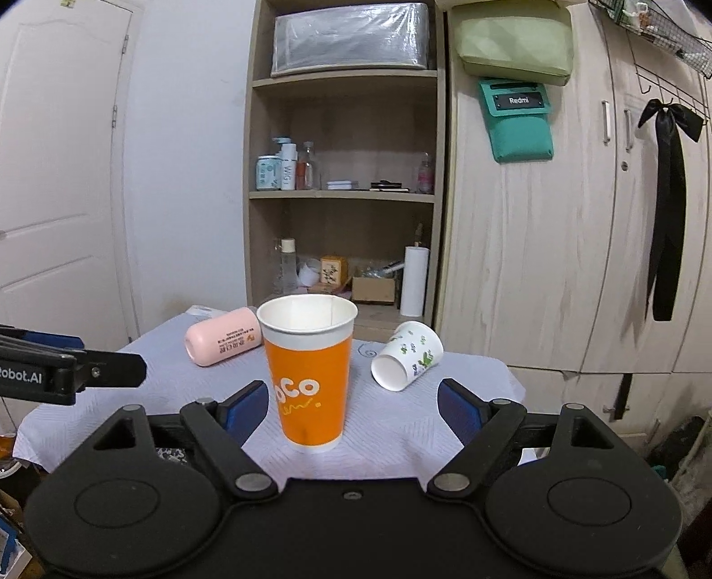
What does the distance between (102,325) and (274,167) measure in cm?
111.2

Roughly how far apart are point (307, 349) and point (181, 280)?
1.304 m

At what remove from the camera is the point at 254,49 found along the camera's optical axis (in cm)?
68.1

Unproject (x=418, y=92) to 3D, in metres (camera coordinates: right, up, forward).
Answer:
(0.163, 0.519, 0.765)

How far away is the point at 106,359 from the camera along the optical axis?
12.9 centimetres

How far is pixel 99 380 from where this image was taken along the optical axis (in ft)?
0.402

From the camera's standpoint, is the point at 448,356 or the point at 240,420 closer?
the point at 240,420

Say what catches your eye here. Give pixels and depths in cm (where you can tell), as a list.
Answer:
- pink cup (221, 342): 41.4 cm
- wardrobe (558, 223): 60.1 cm
- door (55, 178)

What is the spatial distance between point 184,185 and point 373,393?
1217 millimetres

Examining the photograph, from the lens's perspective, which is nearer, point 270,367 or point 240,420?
point 240,420

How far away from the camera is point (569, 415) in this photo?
0.245 ft

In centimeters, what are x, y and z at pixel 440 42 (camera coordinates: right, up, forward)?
(19.4, 56.9, 59.8)

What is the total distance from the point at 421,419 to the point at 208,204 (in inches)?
46.41

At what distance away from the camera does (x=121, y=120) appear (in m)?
1.101

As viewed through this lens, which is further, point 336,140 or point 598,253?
point 336,140

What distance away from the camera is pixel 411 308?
852 mm

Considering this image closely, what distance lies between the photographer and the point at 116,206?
1.194m

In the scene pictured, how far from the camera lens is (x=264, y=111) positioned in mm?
799
